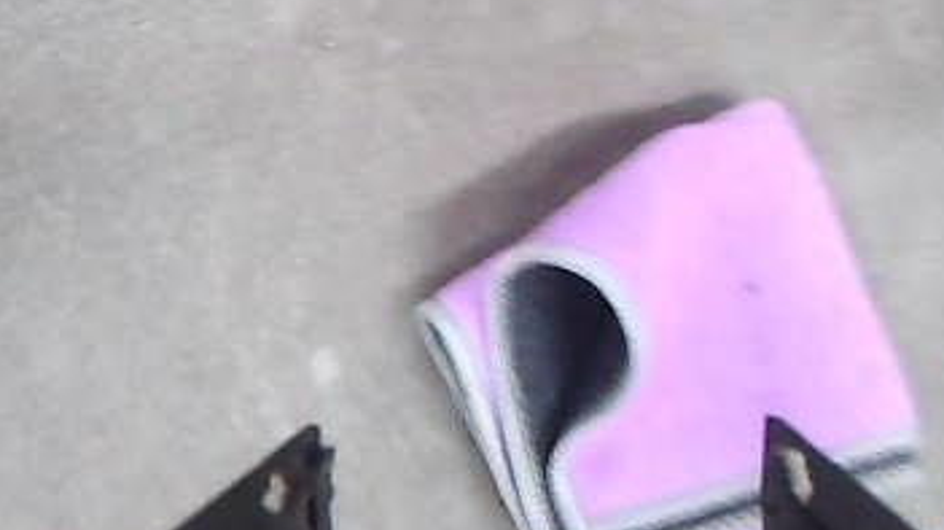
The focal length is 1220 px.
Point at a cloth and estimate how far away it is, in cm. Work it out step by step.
Location: (687, 359)
Edge pixels: (489, 469), (858, 269)
Size in pixels = √((858 - 489)² + (469 - 269)²) = 420 px
Real size ≈ 12.6 cm
Distance = focal length · real size / size in pixels = 1220 · 12.6 / 420 = 36.6 cm
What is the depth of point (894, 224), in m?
0.409
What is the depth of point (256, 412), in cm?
33.8
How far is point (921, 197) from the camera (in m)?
0.414
